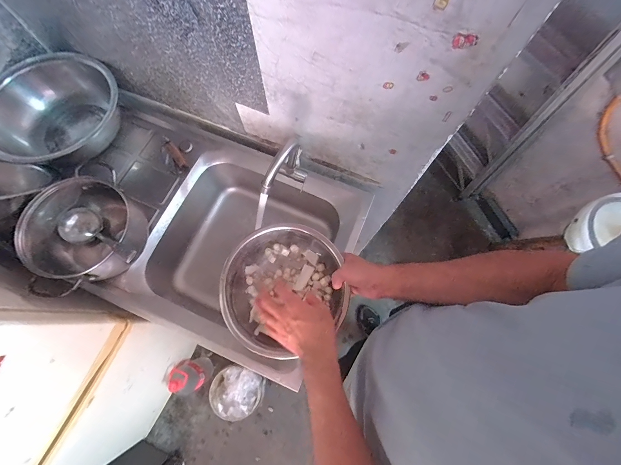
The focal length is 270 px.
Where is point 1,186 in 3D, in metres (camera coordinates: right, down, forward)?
(-0.807, -0.121, 0.702)

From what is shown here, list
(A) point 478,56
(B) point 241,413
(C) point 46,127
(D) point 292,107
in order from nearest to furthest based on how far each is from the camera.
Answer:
(A) point 478,56
(D) point 292,107
(C) point 46,127
(B) point 241,413

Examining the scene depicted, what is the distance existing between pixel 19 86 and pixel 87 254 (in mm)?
469

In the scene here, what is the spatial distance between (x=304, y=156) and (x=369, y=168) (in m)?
0.18

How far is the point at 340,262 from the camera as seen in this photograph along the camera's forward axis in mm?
491

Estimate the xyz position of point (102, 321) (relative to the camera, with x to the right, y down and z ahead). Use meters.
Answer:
(-0.475, 0.204, 0.615)

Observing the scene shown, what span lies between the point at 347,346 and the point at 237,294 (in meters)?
0.97

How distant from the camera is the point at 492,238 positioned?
160.9 cm

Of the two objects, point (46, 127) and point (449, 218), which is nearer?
point (46, 127)

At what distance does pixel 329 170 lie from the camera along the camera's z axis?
74.3 cm

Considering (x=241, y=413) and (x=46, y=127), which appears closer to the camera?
(x=46, y=127)

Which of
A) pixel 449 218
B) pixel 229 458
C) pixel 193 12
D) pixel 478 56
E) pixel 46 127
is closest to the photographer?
pixel 478 56

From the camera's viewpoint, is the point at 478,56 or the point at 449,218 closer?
the point at 478,56

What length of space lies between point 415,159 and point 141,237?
661mm

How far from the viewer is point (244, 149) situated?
75.6cm

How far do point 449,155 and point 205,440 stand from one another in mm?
1931

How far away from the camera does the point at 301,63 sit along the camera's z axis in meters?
0.47

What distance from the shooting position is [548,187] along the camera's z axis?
128.0 centimetres

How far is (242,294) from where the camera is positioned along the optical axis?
1.763 ft

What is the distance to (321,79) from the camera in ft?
1.59

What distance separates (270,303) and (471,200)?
158.9 cm

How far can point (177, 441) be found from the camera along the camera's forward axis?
1204 mm

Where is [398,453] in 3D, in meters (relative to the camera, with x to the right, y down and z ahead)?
(0.088, 0.219, 0.267)
